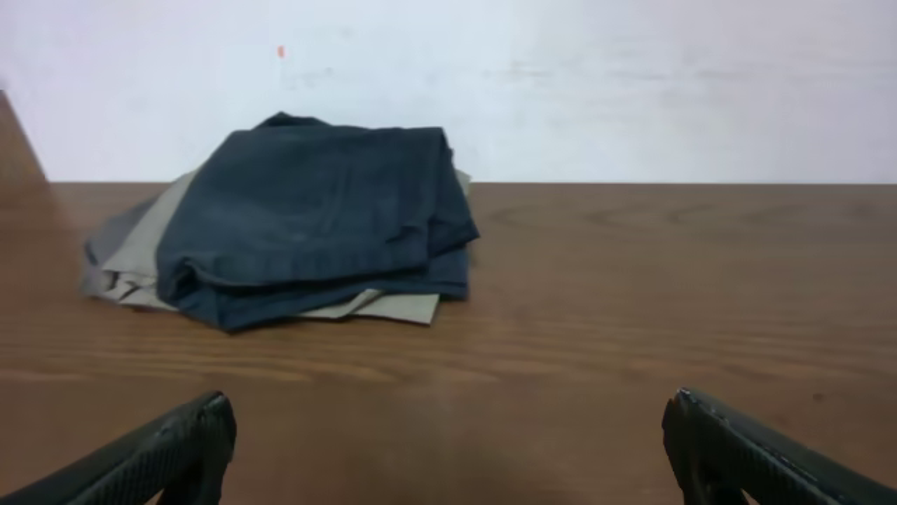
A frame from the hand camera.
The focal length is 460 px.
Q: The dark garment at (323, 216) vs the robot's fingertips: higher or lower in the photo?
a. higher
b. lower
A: a.
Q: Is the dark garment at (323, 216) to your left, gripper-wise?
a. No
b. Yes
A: b.
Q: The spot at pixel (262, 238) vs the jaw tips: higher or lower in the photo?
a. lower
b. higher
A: b.
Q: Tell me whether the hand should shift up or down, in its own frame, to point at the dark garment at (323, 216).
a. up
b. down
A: b.
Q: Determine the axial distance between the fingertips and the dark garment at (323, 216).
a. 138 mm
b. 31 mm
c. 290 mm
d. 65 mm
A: c.
